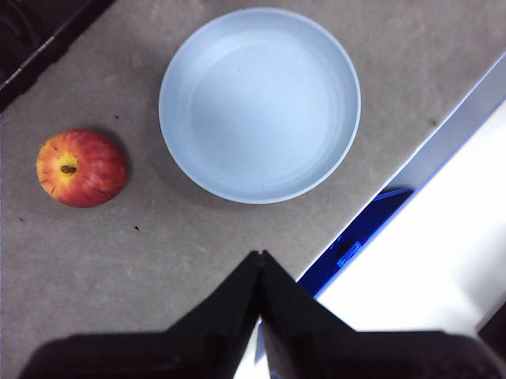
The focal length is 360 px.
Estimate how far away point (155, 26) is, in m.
0.40
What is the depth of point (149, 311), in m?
0.35
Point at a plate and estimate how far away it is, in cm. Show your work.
Location: (260, 105)
Endpoints: (158, 106), (360, 106)
Apparent span = 360 - 158 = 202 px
Physical span ≈ 19.8 cm
Distance = focal length * physical span / apparent span = 360 * 19.8 / 202 = 35.3 cm
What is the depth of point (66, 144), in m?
0.32
